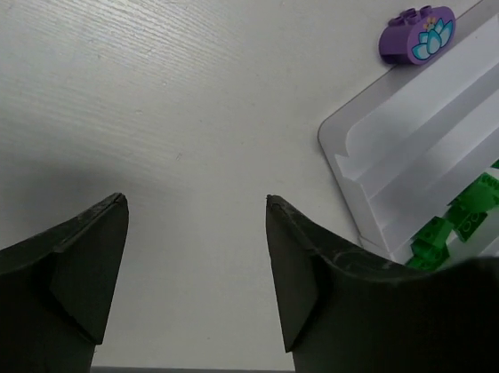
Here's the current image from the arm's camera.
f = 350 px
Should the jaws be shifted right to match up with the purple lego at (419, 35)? Yep
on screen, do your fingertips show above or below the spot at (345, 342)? Above
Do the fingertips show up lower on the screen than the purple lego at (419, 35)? Yep
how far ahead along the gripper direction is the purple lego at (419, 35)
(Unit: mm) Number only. 205
